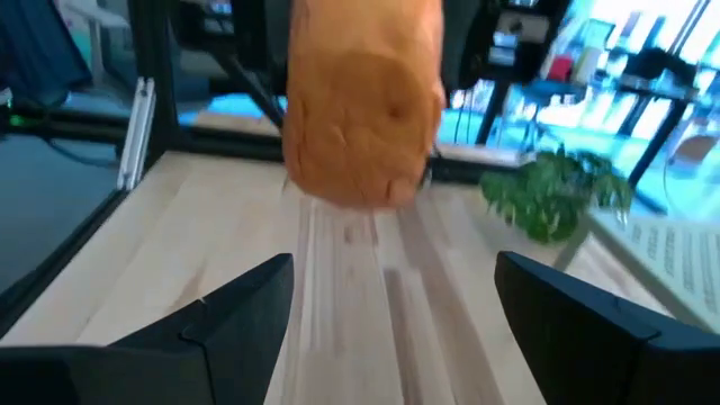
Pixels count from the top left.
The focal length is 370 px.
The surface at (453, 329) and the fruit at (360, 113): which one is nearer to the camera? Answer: The fruit at (360, 113).
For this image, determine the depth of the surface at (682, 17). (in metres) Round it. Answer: 3.09 m.
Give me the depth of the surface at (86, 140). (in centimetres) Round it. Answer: 55 cm.
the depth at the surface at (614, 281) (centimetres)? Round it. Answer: 48 cm.
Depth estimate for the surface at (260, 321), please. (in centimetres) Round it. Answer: 8 cm.
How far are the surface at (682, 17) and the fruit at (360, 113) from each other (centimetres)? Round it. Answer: 433 cm.
